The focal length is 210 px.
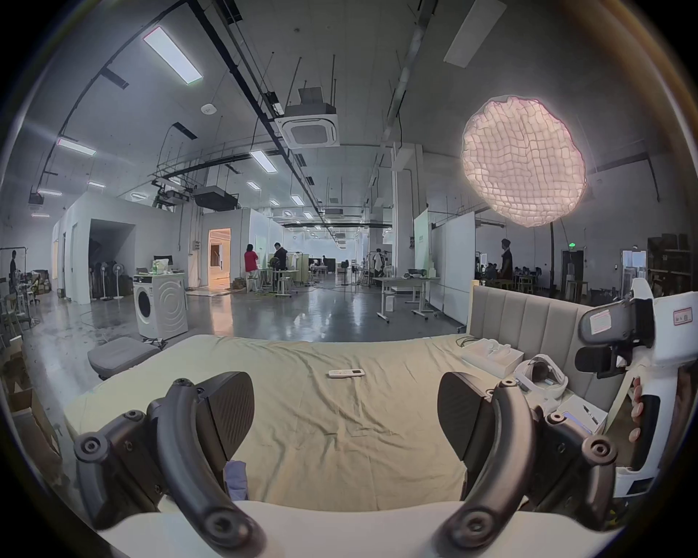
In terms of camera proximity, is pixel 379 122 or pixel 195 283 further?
pixel 195 283

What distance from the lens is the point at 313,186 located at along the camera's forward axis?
7.68 metres

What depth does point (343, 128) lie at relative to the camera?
5181 mm

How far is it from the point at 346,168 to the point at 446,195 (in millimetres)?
3887

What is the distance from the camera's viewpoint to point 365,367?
36.10 inches

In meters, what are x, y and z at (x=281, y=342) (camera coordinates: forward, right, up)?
(1.211, -0.421, -0.388)

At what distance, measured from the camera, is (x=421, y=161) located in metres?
6.06

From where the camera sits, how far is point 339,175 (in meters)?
7.37

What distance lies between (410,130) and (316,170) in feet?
12.69

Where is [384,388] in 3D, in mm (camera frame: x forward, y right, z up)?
(739, 139, -428)

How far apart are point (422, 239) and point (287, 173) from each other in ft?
17.67

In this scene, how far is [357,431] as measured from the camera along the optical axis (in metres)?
0.50

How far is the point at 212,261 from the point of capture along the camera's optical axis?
6855 millimetres

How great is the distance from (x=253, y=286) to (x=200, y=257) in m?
2.80

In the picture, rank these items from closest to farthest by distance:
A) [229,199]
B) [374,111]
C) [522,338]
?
[522,338], [374,111], [229,199]

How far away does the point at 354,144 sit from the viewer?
598.6 cm

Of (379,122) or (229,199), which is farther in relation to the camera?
(229,199)

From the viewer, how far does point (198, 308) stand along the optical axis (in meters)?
3.90

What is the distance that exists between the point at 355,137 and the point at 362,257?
13.722 feet

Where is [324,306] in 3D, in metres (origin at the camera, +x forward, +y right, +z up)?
(4.720, -0.574, -0.600)

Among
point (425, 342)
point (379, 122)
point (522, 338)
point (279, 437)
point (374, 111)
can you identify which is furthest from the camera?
point (379, 122)

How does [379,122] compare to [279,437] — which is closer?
[279,437]

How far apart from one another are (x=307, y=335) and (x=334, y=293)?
3503mm
